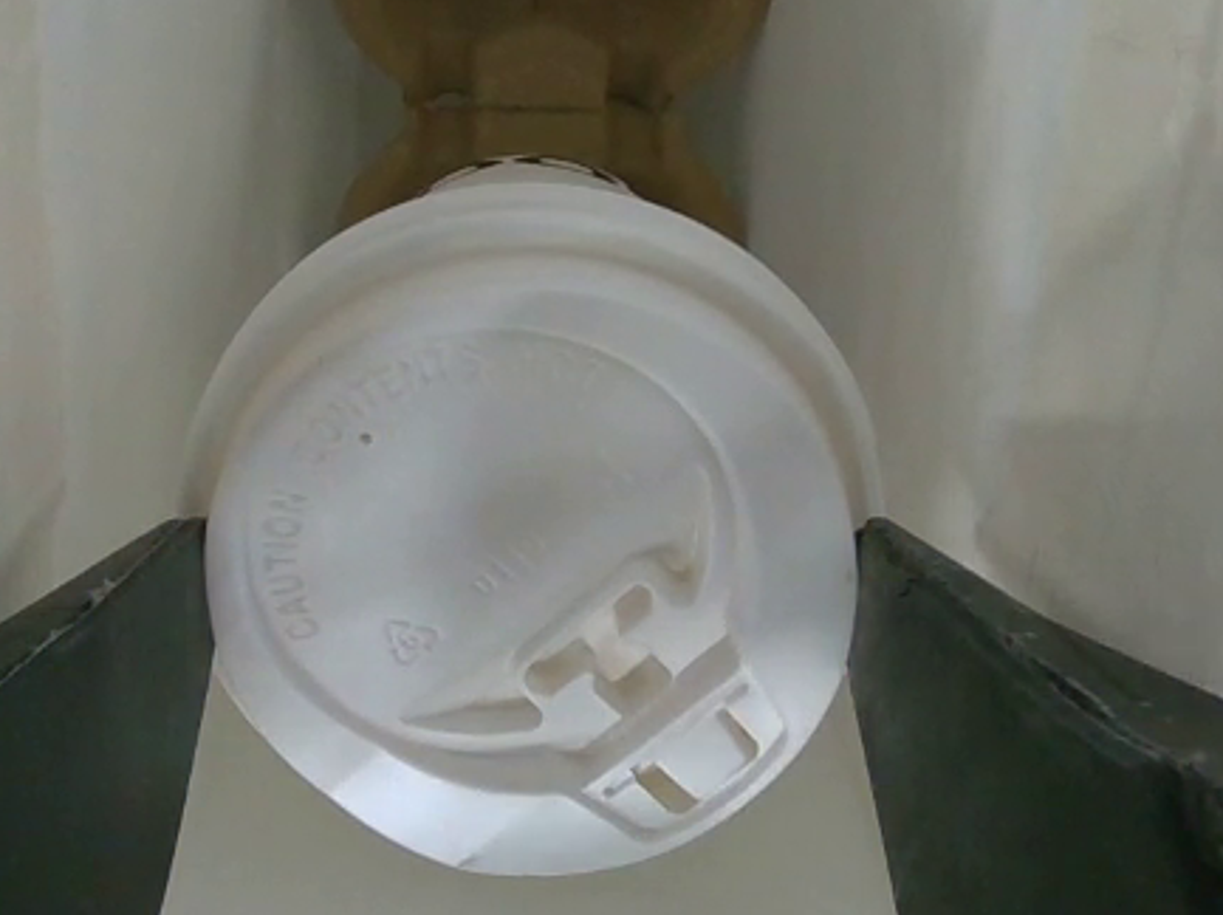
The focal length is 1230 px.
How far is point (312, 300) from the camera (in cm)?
13.7
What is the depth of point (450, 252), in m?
0.14
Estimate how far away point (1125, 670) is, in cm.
9.0
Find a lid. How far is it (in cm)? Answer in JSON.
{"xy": [535, 481], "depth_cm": 14.2}
